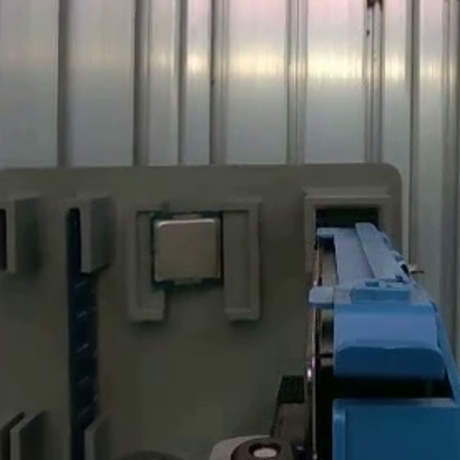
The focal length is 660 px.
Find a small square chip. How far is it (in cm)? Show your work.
Pixel: (188, 249)
Edges: (153, 249), (221, 249)
Size in pixels = 221 - 153 = 68 px
True size ≈ 3.3 cm
Depth = focal length × true size / size in pixels = 660 × 3.3 / 68 = 32.0 cm
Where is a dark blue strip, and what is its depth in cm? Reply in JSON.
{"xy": [83, 327], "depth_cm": 32.1}
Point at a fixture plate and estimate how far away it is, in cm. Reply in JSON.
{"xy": [32, 412], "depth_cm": 33.3}
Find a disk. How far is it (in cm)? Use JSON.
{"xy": [379, 412], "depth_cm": 10.7}
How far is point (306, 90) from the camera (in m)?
0.34
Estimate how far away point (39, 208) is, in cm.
33.2
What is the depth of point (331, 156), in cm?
33.9
